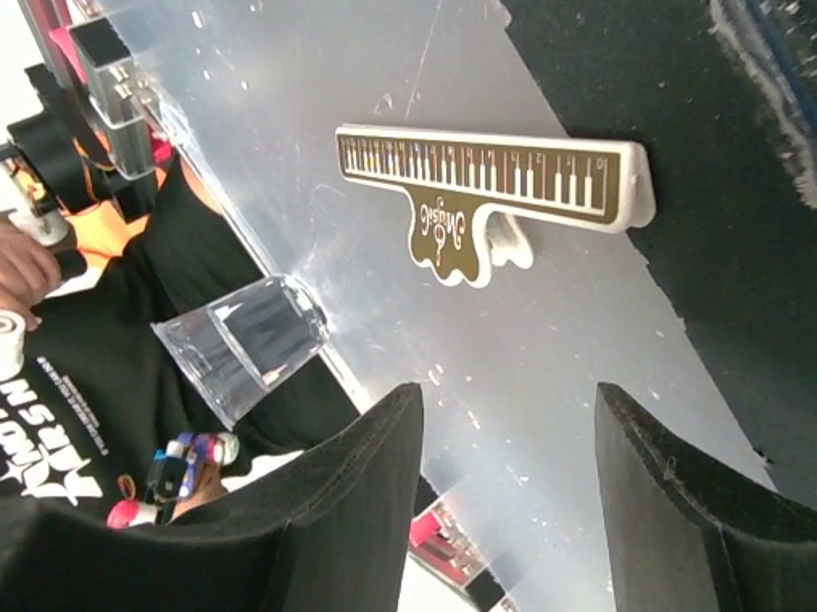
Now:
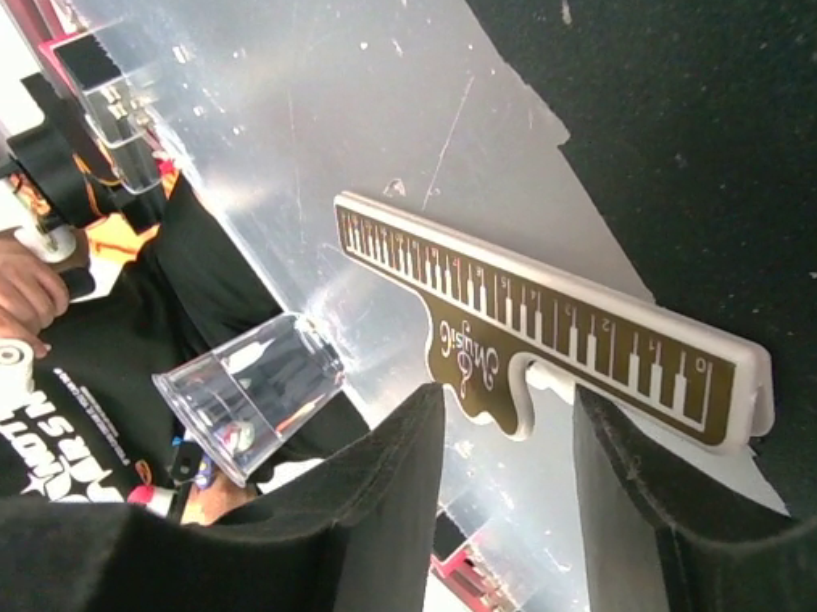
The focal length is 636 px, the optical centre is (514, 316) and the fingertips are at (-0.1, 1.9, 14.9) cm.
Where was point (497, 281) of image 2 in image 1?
[463, 153]
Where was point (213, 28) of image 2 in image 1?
out of view
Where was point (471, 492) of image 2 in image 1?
[444, 433]
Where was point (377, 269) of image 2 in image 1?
[371, 180]
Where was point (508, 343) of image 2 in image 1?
[471, 202]
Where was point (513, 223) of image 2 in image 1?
[474, 106]
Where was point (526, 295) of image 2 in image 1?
[484, 156]
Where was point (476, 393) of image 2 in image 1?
[448, 256]
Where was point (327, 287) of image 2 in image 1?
[318, 236]
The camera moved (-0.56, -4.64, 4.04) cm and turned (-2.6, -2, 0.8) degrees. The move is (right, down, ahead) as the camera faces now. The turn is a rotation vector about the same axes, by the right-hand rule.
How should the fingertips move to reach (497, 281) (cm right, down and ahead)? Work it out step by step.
Same point in image 1: (463, 153)
Lens distortion: small
Corrected for the turn = (463, 153) rotated by (2.6, 2, -0.8) degrees = (482, 123)
Parallax in y = 123 - 281 = -158 px
Pixels from centre = 123 - 316 = -193 px
Depth = (focal length · move down - pixels from centre · move ahead) / parallax = (636 · (-4.64) - (-193) · 4.04) / (-158) = (-2951.04 - (-779.72)) / (-158) = -2171.32 / (-158) = 13.7 cm
Right of the camera = (x - centre x) · depth / focal length = (497 - 514) · 13.7 / 636 = -0.4 cm
Down from the camera = (y - centre y) · depth / focal length = (281 - 316) · 13.7 / 636 = -0.8 cm
From the fingertips = (right, down, depth) - fingertips = (-0.4, -0.8, 13.7) - (-0.1, 1.9, 14.9) = (-0.3, -2.7, -1.2) cm
Between the fingers? no
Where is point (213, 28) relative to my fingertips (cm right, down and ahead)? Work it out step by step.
Same point in image 1: out of view, so can't triangulate
Depth ≈ 20.9 cm
Right of the camera ≈ -10.0 cm
Down from the camera ≈ -9.6 cm
From the fingertips = (right, down, depth) - fingertips = (-10.0, -9.6, 20.9) - (-0.1, 1.9, 14.9) = (-9.9, -11.5, 6.0) cm
Between the fingers? no
